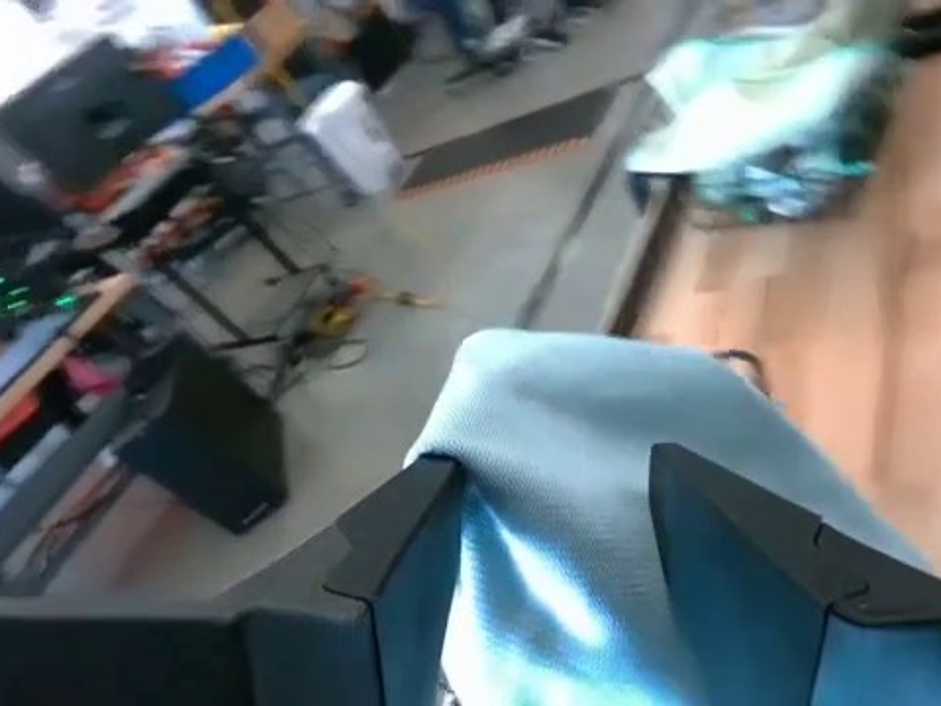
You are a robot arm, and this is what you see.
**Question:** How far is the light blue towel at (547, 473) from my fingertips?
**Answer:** 0.006 m

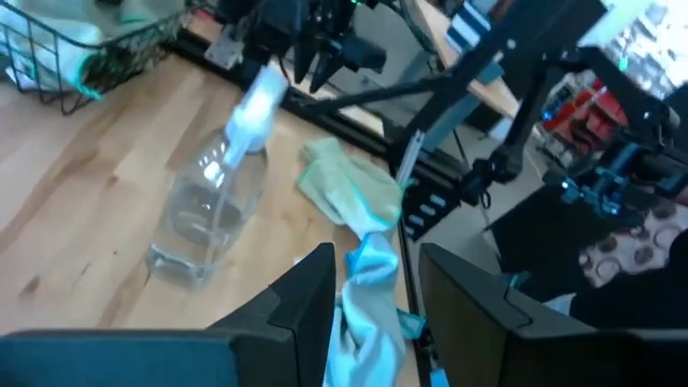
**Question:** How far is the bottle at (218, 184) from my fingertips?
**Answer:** 0.212 m

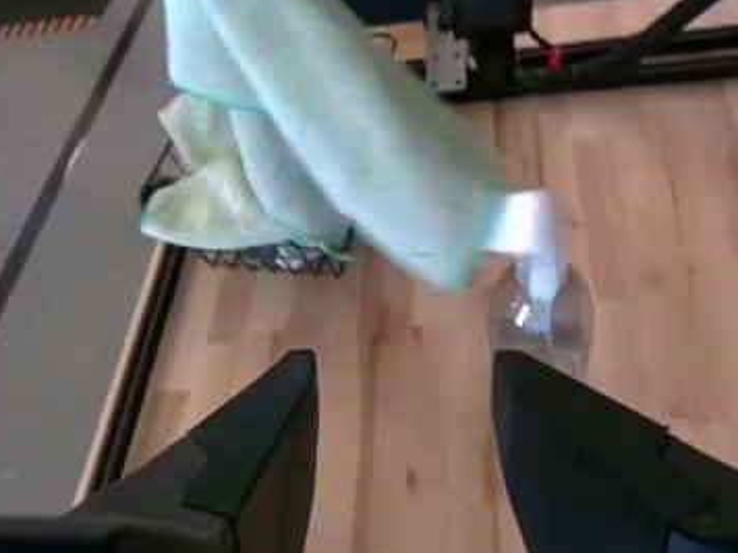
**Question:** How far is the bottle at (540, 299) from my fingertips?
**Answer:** 0.339 m

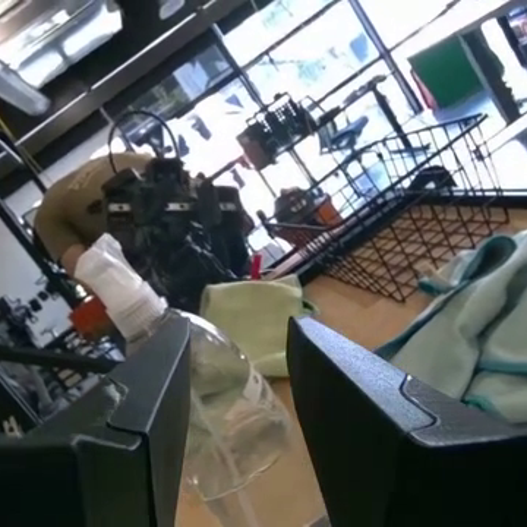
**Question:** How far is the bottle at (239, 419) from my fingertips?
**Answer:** 0.195 m

